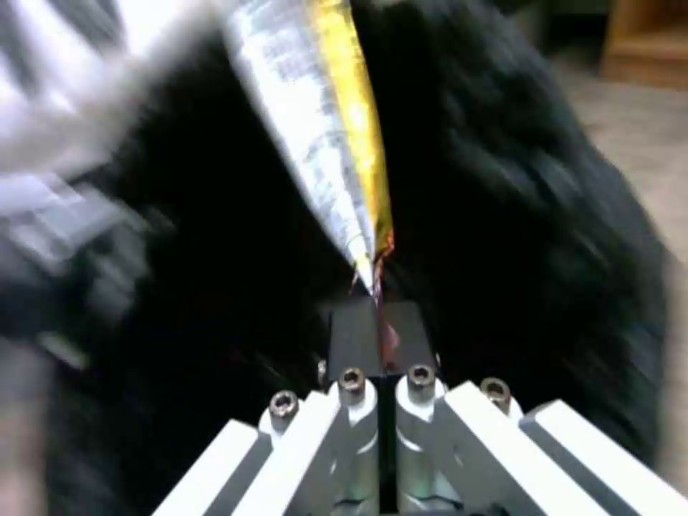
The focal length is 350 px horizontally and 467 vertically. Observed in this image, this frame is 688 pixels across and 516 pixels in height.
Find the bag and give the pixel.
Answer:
[337,144]

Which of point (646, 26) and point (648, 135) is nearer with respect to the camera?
point (648, 135)

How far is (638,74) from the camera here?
2.824ft

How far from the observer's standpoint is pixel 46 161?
0.382m

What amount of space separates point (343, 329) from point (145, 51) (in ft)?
1.301

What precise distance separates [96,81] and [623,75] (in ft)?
3.686

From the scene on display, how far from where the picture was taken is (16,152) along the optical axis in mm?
363

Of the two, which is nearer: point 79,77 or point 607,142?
point 79,77

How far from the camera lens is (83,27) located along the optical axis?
0.354m

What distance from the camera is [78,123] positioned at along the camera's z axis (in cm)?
38.0

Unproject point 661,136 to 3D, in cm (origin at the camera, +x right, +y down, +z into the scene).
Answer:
(64.1, -17.8, 70.1)

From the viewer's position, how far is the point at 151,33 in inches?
15.01

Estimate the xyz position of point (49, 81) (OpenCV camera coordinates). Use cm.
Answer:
(-29.7, -13.1, 35.4)

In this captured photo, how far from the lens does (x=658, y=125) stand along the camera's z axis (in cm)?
73.0

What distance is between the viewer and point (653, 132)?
28.15 inches

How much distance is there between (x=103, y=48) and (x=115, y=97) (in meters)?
0.038

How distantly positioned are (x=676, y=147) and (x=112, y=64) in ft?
3.045
